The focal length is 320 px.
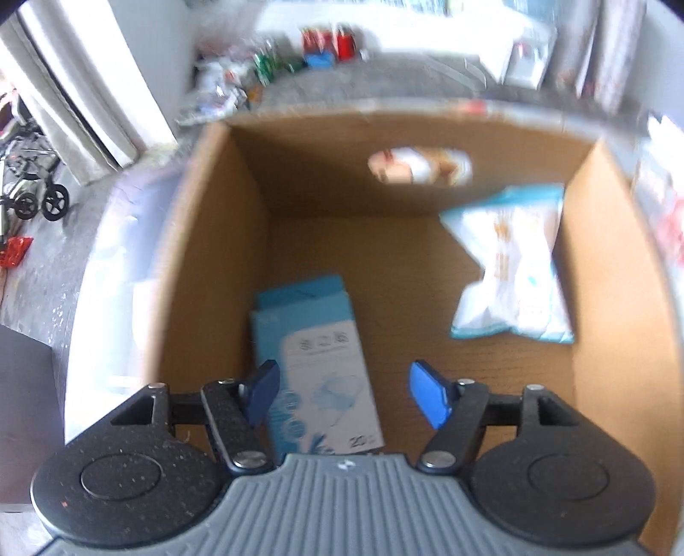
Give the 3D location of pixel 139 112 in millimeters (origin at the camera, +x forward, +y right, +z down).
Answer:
(930, -818, -713)

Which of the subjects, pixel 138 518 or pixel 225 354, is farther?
pixel 225 354

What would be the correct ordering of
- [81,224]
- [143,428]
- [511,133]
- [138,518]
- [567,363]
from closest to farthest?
[138,518] < [143,428] < [511,133] < [567,363] < [81,224]

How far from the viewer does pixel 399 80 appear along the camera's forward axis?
1.16 meters

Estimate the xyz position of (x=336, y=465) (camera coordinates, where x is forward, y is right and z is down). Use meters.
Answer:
(0.059, -0.002, 0.035)

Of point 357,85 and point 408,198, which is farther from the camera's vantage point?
point 357,85

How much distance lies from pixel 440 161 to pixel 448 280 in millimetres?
91

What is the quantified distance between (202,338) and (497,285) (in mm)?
187

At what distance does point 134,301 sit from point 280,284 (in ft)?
0.62

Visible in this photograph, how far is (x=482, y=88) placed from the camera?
3.710 ft

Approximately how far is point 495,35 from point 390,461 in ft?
5.68

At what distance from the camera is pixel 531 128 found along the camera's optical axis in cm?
17.4

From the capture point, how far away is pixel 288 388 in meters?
0.20

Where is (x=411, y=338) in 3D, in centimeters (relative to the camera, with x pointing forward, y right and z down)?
(22.9, 4.8, 3.4)

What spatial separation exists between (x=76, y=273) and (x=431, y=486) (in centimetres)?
130.1

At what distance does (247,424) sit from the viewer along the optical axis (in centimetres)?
7.4

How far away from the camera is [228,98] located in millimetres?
1113

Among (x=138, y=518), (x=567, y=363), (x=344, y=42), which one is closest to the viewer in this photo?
(x=138, y=518)

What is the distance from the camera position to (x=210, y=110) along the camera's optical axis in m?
1.11

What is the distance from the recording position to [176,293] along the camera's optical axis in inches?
5.57

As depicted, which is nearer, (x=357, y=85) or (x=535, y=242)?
(x=535, y=242)

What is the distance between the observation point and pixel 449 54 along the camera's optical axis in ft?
4.14

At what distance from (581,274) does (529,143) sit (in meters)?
0.11
